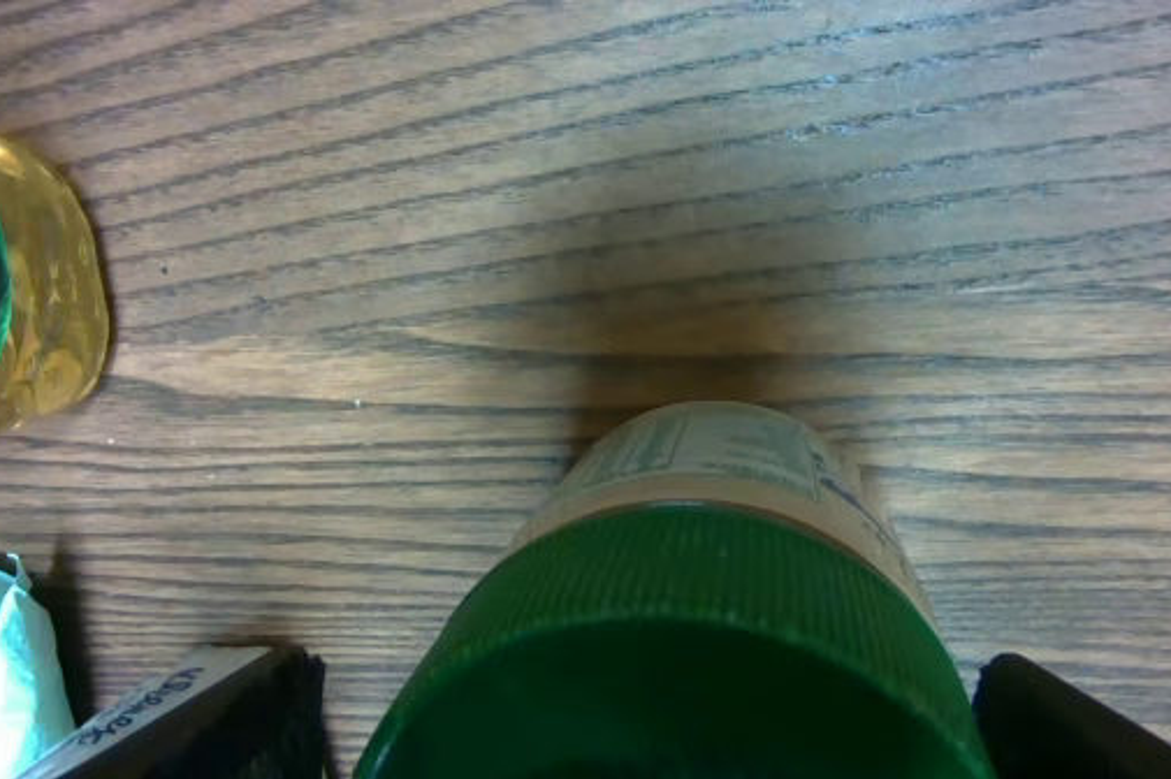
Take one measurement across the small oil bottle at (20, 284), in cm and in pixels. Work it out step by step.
Physical size: about 5.2 cm
Edges: (20, 147), (20, 423)
Apparent size = 423 - 147 = 276 px
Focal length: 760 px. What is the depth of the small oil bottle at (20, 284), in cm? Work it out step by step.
Distance from the camera = focal length * physical size / apparent size = 760 * 5.2 / 276 = 14.3 cm
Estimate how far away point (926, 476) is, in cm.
14.3
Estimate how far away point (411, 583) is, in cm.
16.0
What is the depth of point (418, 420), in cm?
15.1
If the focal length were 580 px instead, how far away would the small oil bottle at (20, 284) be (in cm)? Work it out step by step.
Distance from the camera = focal length * physical size / apparent size = 580 * 5.2 / 276 = 10.9 cm
